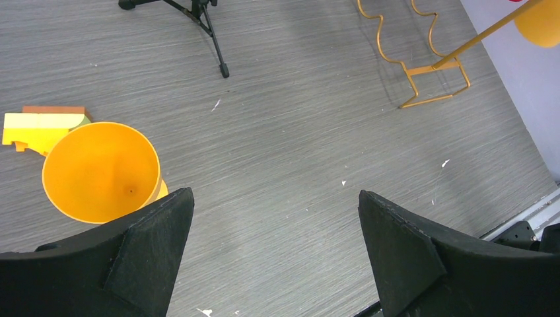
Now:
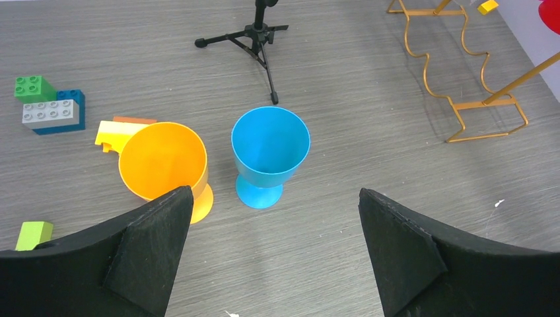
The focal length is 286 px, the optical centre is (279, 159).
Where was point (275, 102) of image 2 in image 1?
[225, 75]
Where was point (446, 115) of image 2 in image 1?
[399, 80]
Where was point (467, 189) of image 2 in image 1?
[419, 153]
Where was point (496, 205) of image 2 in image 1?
[442, 165]
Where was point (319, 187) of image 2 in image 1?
[281, 166]
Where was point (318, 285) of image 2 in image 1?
[289, 266]
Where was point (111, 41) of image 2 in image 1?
out of view
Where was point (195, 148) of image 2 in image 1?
[141, 148]
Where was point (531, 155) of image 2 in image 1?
[470, 115]
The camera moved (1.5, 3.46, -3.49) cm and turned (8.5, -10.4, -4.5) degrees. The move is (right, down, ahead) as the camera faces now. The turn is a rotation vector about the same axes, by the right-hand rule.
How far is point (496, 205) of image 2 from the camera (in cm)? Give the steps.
Match in image 1: (442, 165)
Lens distortion: small
Without the rotation = (442, 165) rotated by (-8.5, 10.4, 4.5) degrees = (521, 229)
Shift in x = 521 − 496 = 25 px
Pixels from centre = 521 − 279 = 242 px
Depth = (focal length × move right − pixels from centre × move ahead) ÷ shift = (286 × 1.5 − 242 × (-3.49)) ÷ 25 = (429 − (-844.58)) ÷ 25 = 1273.58 ÷ 25 = 50.9 cm
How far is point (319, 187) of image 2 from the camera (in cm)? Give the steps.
Match in image 1: (281, 166)
Lens distortion: small
Without the rotation = (281, 166) rotated by (-8.5, 10.4, 4.5) degrees = (332, 212)
Shift in y = 212 − 187 = 25 px
Pixels from centre = 212 − 159 = 53 px
Depth = (focal length × move down − pixels from centre × move ahead) ÷ shift = (286 × 3.46 − 53 × (-3.49)) ÷ 25 = (989.56 − (-184.97)) ÷ 25 = 1174.53 ÷ 25 = 47.0 cm
